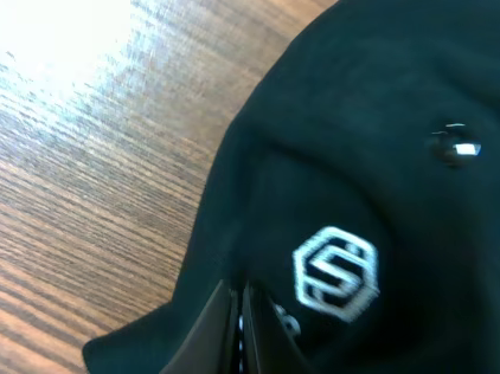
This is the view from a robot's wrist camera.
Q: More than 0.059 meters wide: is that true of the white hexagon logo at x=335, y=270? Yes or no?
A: no
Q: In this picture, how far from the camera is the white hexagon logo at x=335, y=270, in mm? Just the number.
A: 124
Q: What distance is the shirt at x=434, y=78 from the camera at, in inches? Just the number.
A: 5.2
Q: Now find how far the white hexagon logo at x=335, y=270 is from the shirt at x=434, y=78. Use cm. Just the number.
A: 7.4
